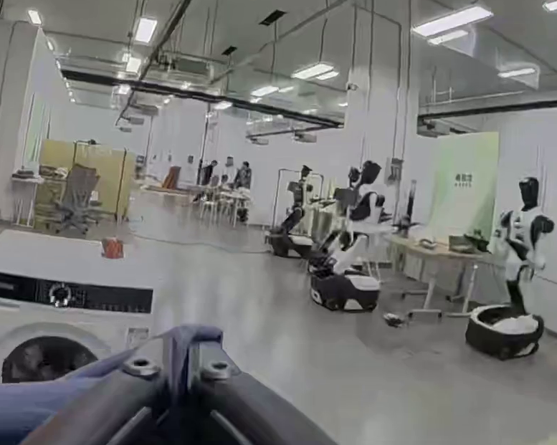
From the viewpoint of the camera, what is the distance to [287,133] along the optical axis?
8046 mm

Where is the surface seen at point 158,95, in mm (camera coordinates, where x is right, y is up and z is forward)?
(-2233, 2409, 7232)

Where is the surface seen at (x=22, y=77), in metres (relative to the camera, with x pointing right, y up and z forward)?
(-3.675, 2.078, 4.833)

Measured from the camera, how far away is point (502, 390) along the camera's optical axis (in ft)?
8.779

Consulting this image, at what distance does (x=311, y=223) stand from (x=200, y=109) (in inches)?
121.62

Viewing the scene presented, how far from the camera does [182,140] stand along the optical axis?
295.86 inches

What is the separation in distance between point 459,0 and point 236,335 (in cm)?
684.0

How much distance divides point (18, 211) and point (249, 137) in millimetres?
4495

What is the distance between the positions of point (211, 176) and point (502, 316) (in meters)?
5.595

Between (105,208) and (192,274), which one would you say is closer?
(192,274)

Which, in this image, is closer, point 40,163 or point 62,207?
point 62,207

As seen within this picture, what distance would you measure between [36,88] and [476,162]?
253.51 inches

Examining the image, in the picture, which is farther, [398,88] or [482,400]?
[398,88]

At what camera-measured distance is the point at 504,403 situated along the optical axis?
2476mm

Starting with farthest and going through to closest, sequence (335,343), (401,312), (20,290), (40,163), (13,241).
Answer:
(40,163) > (401,312) > (335,343) > (13,241) > (20,290)

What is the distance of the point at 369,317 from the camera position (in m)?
4.146

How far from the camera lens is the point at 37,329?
1.062 m

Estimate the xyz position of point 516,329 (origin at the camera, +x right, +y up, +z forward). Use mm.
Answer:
(2091, -961, 3171)

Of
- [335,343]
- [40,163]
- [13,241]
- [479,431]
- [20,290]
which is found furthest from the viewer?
[40,163]

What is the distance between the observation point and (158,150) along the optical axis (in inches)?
289.88

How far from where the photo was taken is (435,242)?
4.719 m

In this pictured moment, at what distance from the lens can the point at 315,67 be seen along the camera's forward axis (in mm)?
7383

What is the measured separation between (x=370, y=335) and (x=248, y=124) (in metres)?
5.299
